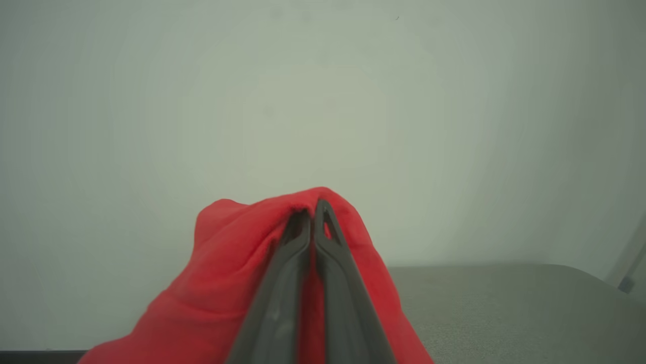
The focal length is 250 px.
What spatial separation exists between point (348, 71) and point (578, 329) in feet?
2.188

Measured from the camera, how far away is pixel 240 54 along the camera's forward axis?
0.413 metres

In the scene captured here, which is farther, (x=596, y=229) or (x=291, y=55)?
(x=596, y=229)

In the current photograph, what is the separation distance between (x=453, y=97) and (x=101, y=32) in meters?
0.631

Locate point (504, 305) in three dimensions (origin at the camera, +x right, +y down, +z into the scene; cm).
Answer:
(37.7, 21.1, 49.9)

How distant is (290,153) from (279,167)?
34 millimetres

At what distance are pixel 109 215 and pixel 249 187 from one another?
0.933ft

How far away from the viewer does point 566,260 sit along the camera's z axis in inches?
28.92

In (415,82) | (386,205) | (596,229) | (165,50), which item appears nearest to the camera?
(165,50)

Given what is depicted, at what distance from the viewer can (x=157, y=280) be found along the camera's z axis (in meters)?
0.554

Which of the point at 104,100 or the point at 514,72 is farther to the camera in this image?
the point at 514,72

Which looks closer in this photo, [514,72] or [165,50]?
[165,50]

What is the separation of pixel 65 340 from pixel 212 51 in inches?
30.44

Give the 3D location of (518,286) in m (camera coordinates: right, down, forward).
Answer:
(0.465, 0.198, 0.572)

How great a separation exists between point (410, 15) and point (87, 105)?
22.90 inches

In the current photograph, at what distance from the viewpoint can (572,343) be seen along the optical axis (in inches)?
16.41

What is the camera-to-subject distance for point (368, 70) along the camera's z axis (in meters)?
0.449

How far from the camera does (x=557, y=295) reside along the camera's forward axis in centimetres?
55.9

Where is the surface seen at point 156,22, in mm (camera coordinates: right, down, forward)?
(-268, -291, 377)

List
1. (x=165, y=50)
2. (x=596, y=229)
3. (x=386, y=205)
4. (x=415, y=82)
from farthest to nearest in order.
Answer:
1. (x=596, y=229)
2. (x=386, y=205)
3. (x=415, y=82)
4. (x=165, y=50)

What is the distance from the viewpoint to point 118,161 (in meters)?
0.447

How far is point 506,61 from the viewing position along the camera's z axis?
0.470 metres

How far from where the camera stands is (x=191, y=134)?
45.0cm
